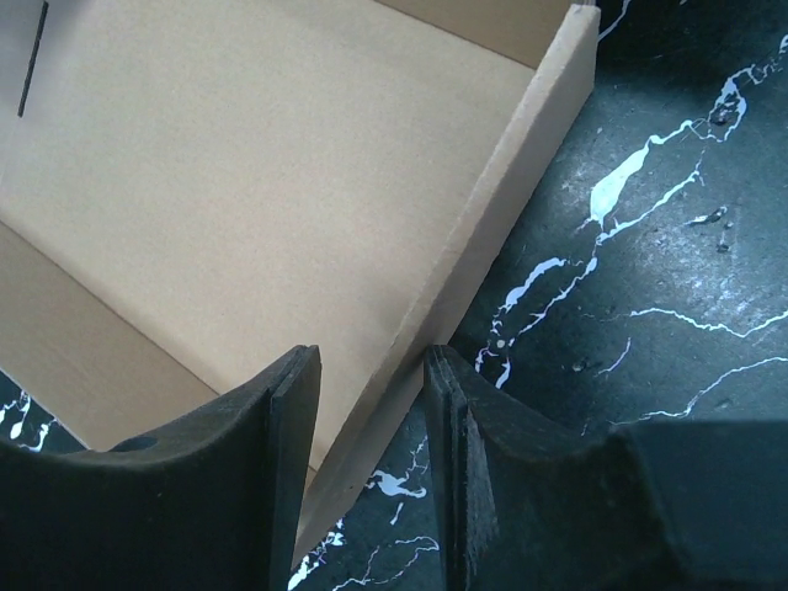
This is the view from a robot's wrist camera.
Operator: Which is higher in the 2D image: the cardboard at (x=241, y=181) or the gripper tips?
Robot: The cardboard at (x=241, y=181)
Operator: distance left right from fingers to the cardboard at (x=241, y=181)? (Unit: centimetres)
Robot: 5.6 cm left
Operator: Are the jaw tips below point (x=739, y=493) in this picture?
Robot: No
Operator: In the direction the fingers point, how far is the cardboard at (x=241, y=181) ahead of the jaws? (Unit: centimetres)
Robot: Roughly 8.9 cm
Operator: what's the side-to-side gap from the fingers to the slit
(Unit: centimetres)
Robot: 18.0 cm left
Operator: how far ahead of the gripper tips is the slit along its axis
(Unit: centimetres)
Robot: Roughly 16.9 cm
